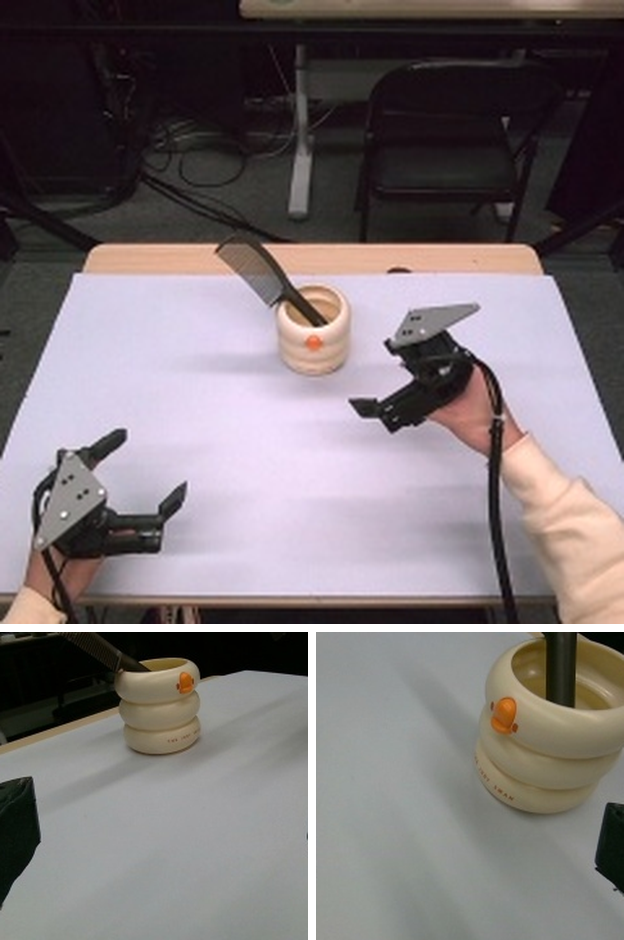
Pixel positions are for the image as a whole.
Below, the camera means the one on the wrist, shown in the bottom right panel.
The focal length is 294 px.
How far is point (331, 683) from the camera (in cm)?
33.6
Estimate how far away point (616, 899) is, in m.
0.196
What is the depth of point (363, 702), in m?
0.316
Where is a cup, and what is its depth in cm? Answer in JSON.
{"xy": [556, 733], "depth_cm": 16.3}
